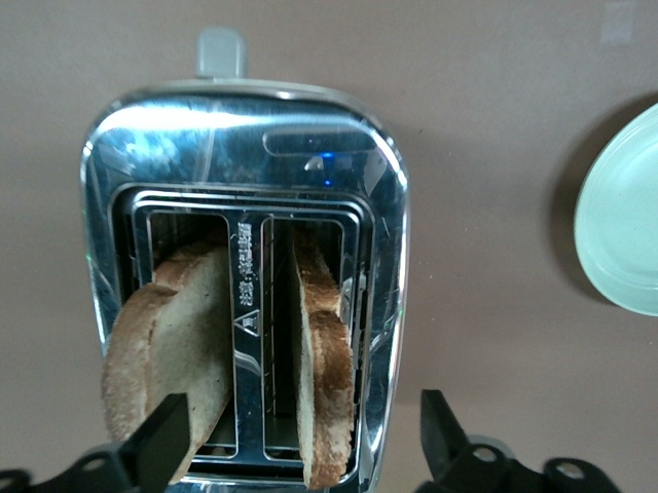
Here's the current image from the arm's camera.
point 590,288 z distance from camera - 37.8 cm
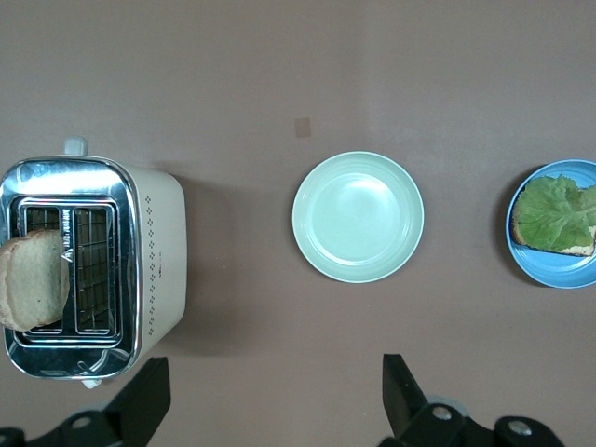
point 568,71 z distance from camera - 55.7 cm
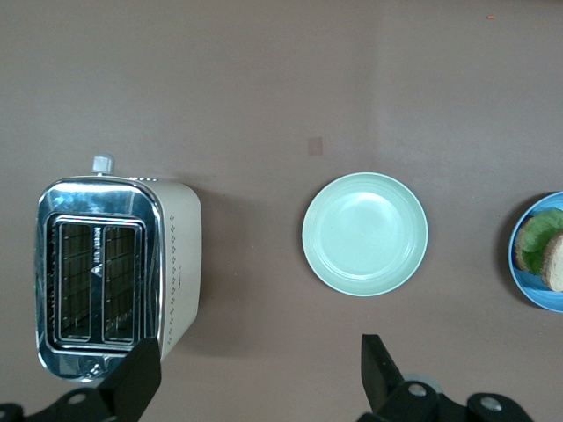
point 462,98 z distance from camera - 54.7 cm
